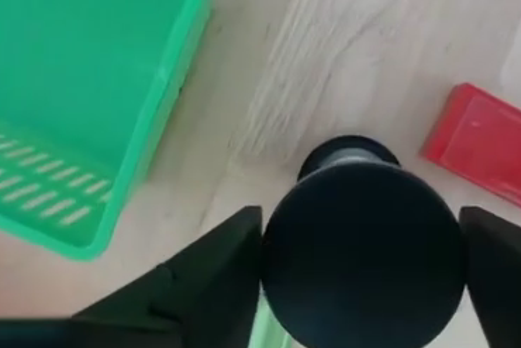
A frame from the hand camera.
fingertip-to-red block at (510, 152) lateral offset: Right 65 mm.
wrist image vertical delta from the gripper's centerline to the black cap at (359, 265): Down 1 mm.
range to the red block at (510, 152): 178 mm.
